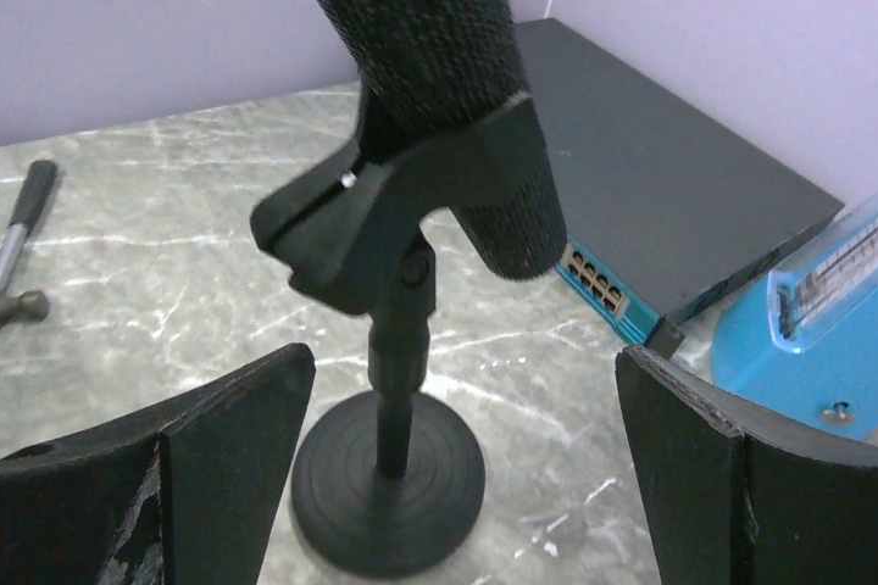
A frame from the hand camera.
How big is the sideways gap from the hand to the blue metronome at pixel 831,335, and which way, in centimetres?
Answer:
right: 22.0cm
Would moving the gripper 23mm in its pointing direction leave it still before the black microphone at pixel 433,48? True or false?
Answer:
true
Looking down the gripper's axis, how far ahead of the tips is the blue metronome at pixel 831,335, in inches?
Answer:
approximately 4.2in
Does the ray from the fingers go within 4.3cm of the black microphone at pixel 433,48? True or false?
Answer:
false
